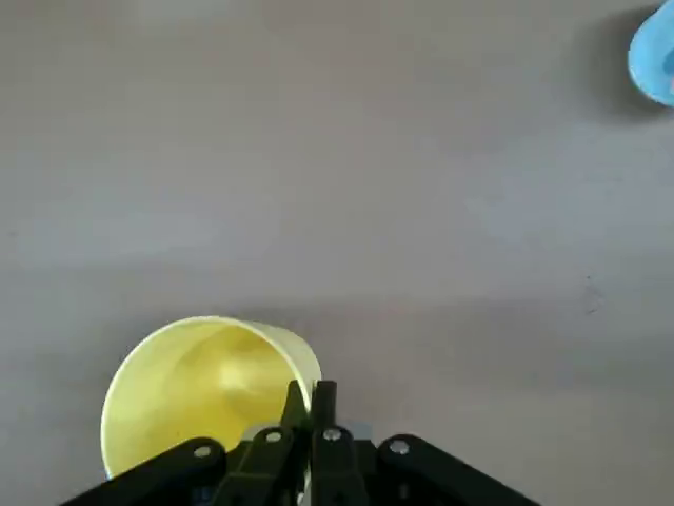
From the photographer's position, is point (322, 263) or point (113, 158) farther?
point (113, 158)

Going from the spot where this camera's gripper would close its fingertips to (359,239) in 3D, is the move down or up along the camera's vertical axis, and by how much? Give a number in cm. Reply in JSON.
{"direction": "up", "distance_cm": 6.8}

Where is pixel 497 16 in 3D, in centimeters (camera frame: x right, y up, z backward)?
(13.8, 20.6, -35.0)

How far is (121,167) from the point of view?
418 millimetres

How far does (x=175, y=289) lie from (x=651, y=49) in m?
0.455

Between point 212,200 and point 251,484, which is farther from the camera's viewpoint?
point 212,200

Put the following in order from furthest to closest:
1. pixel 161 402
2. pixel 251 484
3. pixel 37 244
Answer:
pixel 37 244
pixel 161 402
pixel 251 484

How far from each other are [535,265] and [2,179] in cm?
55.3

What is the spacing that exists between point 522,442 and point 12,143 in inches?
23.38

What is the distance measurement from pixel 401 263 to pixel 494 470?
193 millimetres

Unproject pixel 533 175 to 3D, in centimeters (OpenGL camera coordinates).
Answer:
(16.5, 6.7, -34.3)

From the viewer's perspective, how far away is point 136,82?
41.7 cm

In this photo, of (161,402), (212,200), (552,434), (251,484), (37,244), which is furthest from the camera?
(37,244)

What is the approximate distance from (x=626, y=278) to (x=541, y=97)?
16.5 centimetres

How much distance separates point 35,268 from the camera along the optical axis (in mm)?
435

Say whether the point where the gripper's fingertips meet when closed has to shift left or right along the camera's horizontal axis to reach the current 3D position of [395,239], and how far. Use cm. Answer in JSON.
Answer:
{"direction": "right", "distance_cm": 5.9}

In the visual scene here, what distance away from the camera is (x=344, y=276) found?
1.218 feet

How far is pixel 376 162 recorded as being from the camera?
0.368 m

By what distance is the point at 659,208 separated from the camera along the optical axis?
32.4cm

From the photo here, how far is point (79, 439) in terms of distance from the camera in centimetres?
42.1

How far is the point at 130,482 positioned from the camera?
0.091 m

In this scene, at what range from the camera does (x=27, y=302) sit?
43.6 centimetres

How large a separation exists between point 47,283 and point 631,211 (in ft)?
1.842

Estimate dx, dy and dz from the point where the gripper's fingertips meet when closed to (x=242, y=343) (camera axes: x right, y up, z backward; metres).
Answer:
(-0.039, 0.011, -0.048)

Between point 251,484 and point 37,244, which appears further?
point 37,244

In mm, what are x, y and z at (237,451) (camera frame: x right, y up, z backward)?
(-28, -54, -111)

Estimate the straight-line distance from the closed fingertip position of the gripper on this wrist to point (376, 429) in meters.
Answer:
0.235
